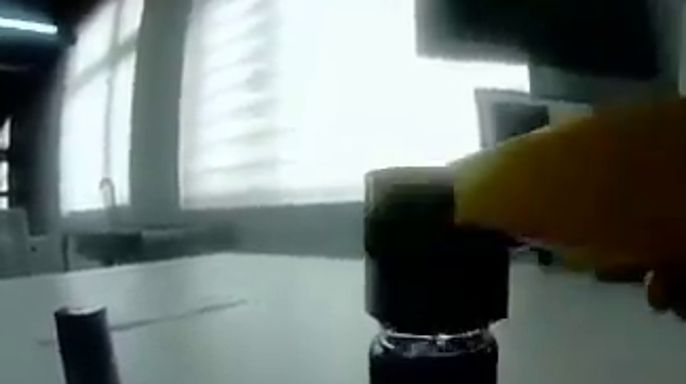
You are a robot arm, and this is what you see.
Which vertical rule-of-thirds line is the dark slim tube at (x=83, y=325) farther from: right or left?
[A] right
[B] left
[A]
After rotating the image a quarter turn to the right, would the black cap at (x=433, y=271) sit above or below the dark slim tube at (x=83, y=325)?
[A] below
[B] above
[A]
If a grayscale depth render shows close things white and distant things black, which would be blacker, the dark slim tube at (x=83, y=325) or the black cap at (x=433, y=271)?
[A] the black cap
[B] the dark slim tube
[B]
